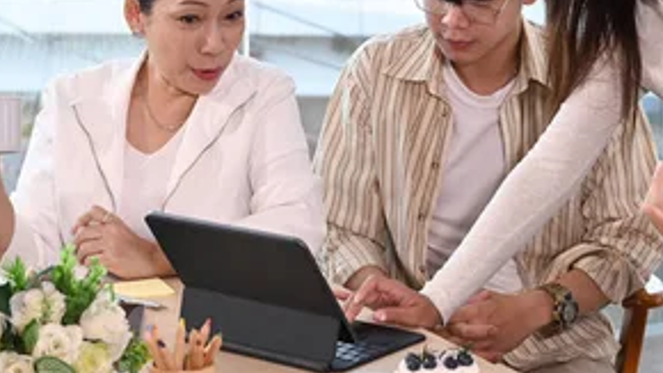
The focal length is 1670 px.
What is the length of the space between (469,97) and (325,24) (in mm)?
1350

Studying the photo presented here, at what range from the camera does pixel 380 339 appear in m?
2.25

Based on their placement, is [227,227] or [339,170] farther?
[339,170]

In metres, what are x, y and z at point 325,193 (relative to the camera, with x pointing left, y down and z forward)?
(0.01, 0.01, 3.01)

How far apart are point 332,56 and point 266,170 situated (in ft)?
4.85

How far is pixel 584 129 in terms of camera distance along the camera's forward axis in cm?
266

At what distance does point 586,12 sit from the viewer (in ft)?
8.71

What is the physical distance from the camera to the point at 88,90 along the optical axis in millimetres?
2835

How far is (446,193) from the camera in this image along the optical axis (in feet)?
9.64

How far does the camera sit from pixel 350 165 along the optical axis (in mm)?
2988

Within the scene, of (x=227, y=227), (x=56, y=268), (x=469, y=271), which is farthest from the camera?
(x=469, y=271)

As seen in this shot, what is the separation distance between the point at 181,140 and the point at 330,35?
1.49m

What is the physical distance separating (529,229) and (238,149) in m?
0.51

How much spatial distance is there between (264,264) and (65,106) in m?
0.81

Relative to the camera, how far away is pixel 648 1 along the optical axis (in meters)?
2.63

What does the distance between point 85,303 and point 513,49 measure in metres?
1.31

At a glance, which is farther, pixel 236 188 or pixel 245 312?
pixel 236 188

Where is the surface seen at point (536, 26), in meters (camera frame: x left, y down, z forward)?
(-0.37, -0.29, 2.98)

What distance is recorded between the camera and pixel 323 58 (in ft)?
13.9

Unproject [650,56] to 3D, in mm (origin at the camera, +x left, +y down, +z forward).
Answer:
(-513, -210, 2666)

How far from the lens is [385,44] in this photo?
9.85 feet

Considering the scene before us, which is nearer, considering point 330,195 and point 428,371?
point 428,371

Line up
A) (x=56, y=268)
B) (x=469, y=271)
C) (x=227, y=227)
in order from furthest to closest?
1. (x=469, y=271)
2. (x=227, y=227)
3. (x=56, y=268)
